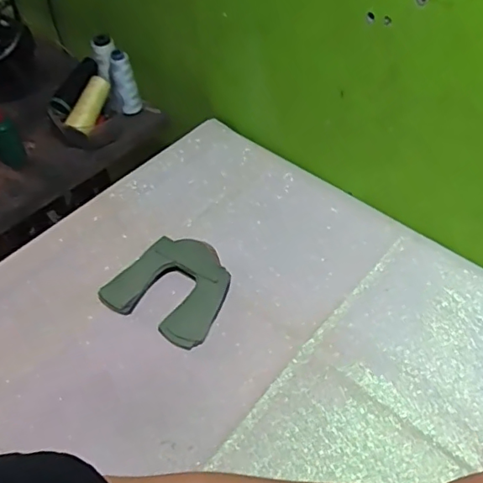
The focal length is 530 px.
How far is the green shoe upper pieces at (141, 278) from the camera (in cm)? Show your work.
Edges: (103, 285), (203, 341)
Real span ~ 16.1 cm
Span in the image = sqrt((203 - 103)**2 + (341 - 285)**2) = 115 px
Depth = focal length * real span / span in the image = 530 * 16.1 / 115 = 74.2 cm
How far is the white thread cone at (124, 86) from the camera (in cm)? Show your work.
Edges: (112, 50), (133, 115)
Real span ~ 12.3 cm
Span in the image = sqrt((133 - 112)**2 + (115 - 50)**2) = 68 px
Depth = focal length * real span / span in the image = 530 * 12.3 / 68 = 95.9 cm
